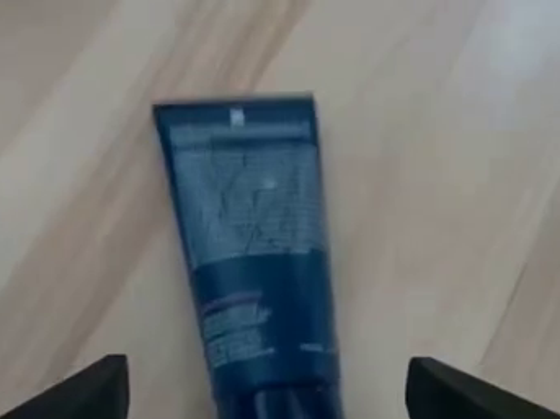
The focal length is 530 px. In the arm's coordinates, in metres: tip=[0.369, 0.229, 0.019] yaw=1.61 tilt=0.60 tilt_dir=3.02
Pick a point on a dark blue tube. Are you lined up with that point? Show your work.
Dark blue tube: at (252, 260)
Spot straight below the gripper: (264, 383)
Offset right in the image ~ -0.003 m
Offset up in the image ~ 0.029 m
Image right, in the arm's axes = (cos(yaw), sin(yaw)) = (cos(1.61), sin(1.61)) = (-0.039, 0.999)
Image up, in the arm's axes = (-sin(yaw), cos(yaw)) = (-0.999, -0.039)
Move = offset right * image right + offset up * image up = -0.003 * (-0.039, 0.999) + 0.029 * (-0.999, -0.039) = (-0.029, -0.004) m
Target = tip + move = (0.369, 0.229) + (-0.029, -0.004) = (0.340, 0.225) m
Length of the move = sqrt((-0.029)**2 + (-0.004)**2) = 0.029 m
Lined up (within 0.02 m)? 0.029 >= 0.02, so no
